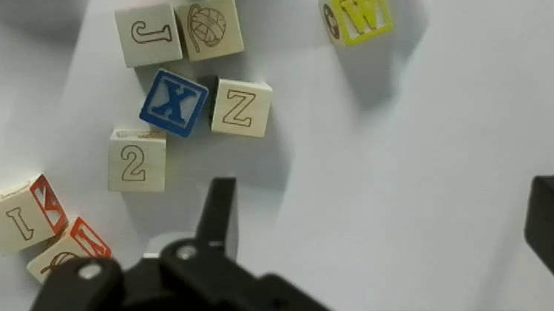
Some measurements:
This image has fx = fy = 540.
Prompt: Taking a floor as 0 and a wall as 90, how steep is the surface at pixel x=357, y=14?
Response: approx. 3 deg

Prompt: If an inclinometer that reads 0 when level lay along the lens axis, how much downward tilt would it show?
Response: approx. 72 deg

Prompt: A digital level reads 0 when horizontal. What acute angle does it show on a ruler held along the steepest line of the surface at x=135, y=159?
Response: approx. 1 deg

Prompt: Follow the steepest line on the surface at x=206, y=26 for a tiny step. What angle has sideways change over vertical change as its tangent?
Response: approx. 89 deg

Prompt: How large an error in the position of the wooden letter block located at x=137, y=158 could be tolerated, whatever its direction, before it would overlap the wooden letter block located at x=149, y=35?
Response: approx. 4 centimetres

